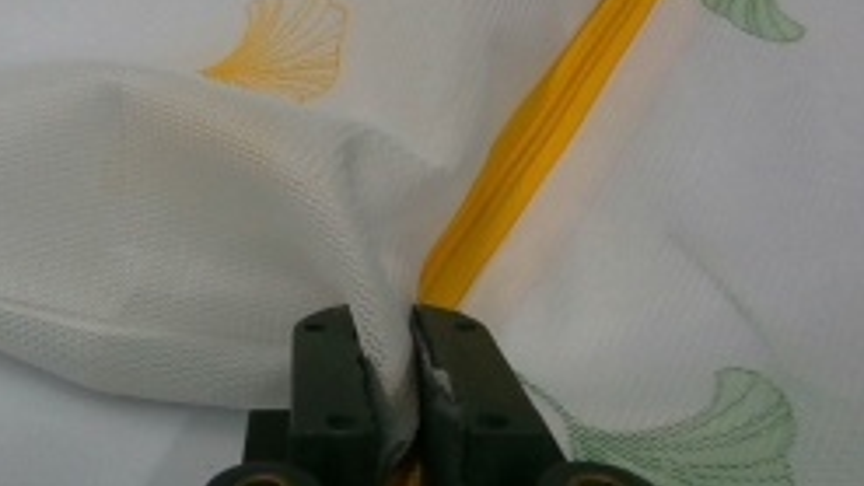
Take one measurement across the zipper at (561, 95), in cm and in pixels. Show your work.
Real size ≈ 1.2 cm
Edge pixels: (541, 82), (590, 114)
Size in pixels = √((590 − 541)² + (114 − 82)²) = 59 px
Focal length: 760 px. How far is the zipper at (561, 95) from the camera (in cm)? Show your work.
Depth = focal length × real size / size in pixels = 760 × 1.2 / 59 = 15.5 cm
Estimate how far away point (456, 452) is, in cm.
7.6
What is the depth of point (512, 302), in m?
0.120
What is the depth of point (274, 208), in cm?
11.0
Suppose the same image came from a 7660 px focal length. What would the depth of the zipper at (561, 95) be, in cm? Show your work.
Depth = focal length × real size / size in pixels = 7660 × 1.2 / 59 = 155.8 cm
